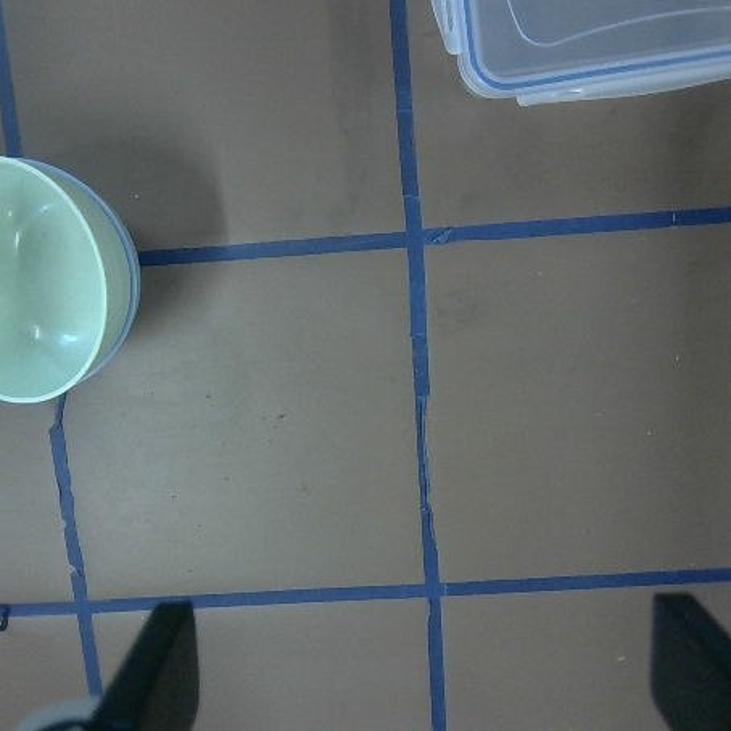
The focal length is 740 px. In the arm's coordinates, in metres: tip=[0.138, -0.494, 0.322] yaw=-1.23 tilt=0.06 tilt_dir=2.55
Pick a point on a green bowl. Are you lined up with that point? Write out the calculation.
Green bowl: at (18, 263)
Going straight down, the gripper lands at: (408, 368)
Offset right in the image: about -0.246 m
Offset up in the image: about 0.073 m
Image right, in the arm's axes = (cos(yaw), sin(yaw)) = (cos(-1.23), sin(-1.23)) = (0.334, -0.942)
Image up, in the arm's axes = (-sin(yaw), cos(yaw)) = (0.942, 0.334)
Move = offset right * image right + offset up * image up = -0.246 * (0.334, -0.942) + 0.073 * (0.942, 0.334) = (-0.013, 0.256) m
New position = tip + move = (0.138, -0.494) + (-0.013, 0.256) = (0.125, -0.238) m
Distance to move = sqrt((-0.013)^2 + 0.256^2) = 0.256 m
Lined up (within 0.02 m)? 0.256 >= 0.02, so no
